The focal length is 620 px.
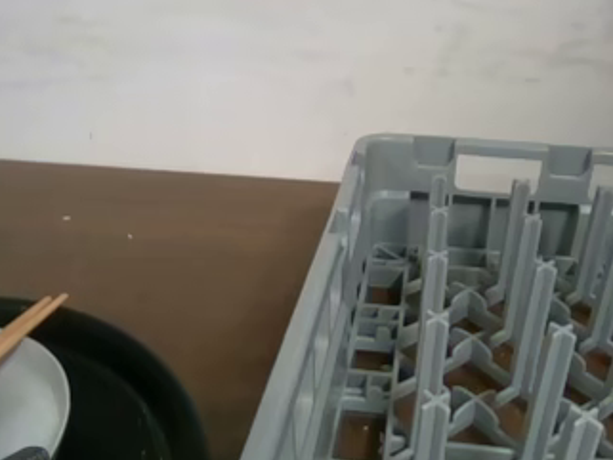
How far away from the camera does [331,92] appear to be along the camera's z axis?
59.9 cm

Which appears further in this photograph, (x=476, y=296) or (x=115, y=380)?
(x=476, y=296)

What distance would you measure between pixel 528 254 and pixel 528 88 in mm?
267

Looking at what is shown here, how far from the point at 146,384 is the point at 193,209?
258 mm

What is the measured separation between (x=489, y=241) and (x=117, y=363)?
0.920 ft

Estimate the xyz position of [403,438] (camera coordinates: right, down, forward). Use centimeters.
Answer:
(4.9, 10.5, 30.5)

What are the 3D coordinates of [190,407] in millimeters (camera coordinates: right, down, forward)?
(-60, 92, 323)

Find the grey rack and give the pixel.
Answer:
(608, 354)

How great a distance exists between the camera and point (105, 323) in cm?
38.7

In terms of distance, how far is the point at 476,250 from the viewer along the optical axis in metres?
0.472

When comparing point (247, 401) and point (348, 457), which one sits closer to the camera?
point (348, 457)

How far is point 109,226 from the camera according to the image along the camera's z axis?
55.5 cm

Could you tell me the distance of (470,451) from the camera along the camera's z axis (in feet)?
0.954

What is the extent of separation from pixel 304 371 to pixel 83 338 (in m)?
0.206

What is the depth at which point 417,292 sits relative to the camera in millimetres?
431

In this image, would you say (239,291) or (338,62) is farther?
(338,62)

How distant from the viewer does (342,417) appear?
328 millimetres

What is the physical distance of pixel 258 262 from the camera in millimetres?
498
